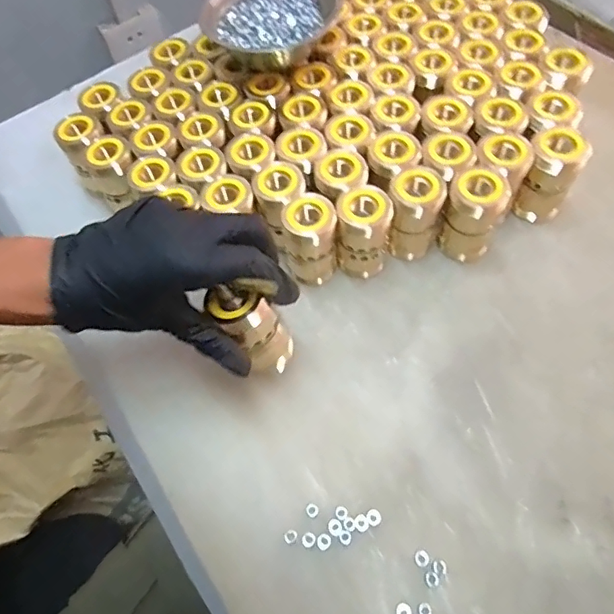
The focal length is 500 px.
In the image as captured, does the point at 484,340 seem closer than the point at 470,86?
Yes

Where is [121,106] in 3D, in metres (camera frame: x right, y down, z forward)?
(-0.172, -0.186, 0.451)

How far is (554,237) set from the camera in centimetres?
43.8

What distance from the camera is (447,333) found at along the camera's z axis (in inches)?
15.56

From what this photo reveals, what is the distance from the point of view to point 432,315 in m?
0.41

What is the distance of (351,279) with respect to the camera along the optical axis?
430mm

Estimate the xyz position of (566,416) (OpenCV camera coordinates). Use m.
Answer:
(0.180, 0.076, 0.355)

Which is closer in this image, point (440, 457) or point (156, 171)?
point (440, 457)

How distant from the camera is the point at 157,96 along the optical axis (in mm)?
453

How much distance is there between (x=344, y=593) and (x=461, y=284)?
0.802 feet

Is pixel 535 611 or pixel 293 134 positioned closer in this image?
pixel 535 611

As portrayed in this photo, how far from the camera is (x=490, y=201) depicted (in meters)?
0.37

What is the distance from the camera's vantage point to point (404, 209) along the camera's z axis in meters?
0.39

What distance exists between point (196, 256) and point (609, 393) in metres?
0.30

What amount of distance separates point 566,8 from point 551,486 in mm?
561

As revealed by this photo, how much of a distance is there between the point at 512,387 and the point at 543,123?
0.22m

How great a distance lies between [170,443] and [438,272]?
0.25 meters

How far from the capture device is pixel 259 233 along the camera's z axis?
0.982ft

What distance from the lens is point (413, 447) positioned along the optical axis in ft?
1.15

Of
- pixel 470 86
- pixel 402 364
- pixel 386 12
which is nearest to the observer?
pixel 402 364

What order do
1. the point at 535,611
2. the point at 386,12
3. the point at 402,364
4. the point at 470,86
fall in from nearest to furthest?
1. the point at 535,611
2. the point at 402,364
3. the point at 470,86
4. the point at 386,12

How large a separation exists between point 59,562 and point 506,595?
0.54m

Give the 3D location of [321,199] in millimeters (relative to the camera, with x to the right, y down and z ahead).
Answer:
(11, -82, 378)
